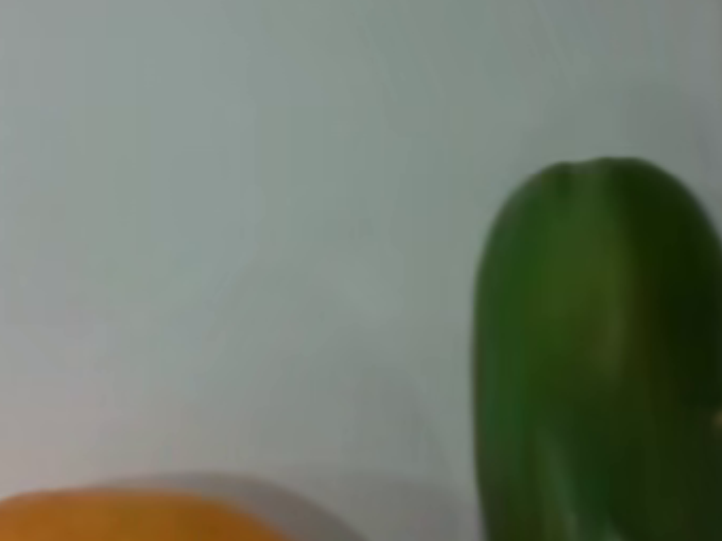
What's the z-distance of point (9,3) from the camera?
around 22.0 cm
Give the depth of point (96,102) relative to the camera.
around 22.0 cm
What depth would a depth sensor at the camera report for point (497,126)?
around 23.2 cm
